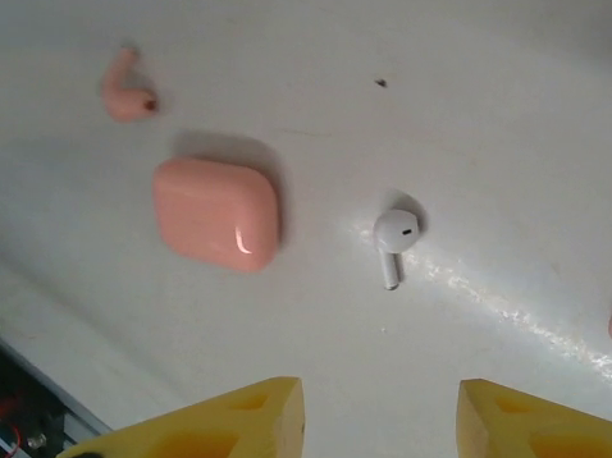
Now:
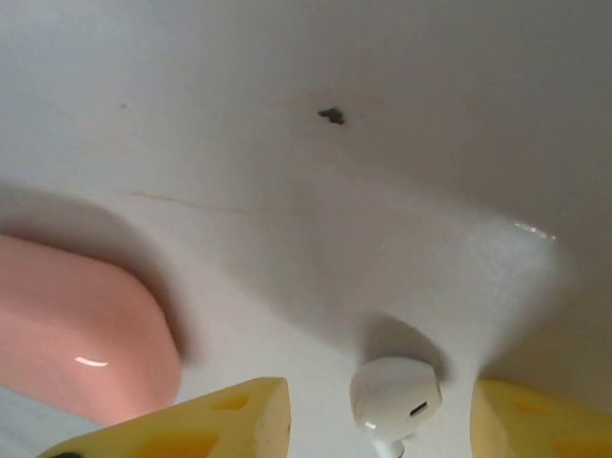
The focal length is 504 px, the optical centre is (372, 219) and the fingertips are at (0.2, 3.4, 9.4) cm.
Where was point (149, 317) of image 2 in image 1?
[269, 199]
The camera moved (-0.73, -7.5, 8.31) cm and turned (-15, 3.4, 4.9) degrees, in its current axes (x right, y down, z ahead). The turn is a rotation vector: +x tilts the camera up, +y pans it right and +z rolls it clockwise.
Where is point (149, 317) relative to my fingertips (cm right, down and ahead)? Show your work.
Same point in image 1: (269, 199)
Lens distortion: small
Without the rotation = (269, 199) rotated by (15, -3.4, -4.9) degrees = (225, 72)
Disparity in y = 72 − 317 = -245 px
Pixels from centre = 72 − 219 = -147 px
Depth = (focal length × move down − pixels from centre × move ahead) / disparity = (504 × (-7.5) − (-147) × 8.31) / (-245) = (-3780 − (-1221.57)) / (-245) = -2558.43 / (-245) = 10.4 cm
Right of the camera = (x − centre x) × depth / focal length = (149 − 372) × 10.4 / 504 = -4.6 cm
Down from the camera = (y − centre y) × depth / focal length = (317 − 219) × 10.4 / 504 = 2.0 cm
Offset = (right, down, depth) − fingertips = (-4.6, 2.0, 10.4) − (0.2, 3.4, 9.4) = (-4.8, -1.4, 1.0) cm
Would the fingertips close on that exact spot? maybe
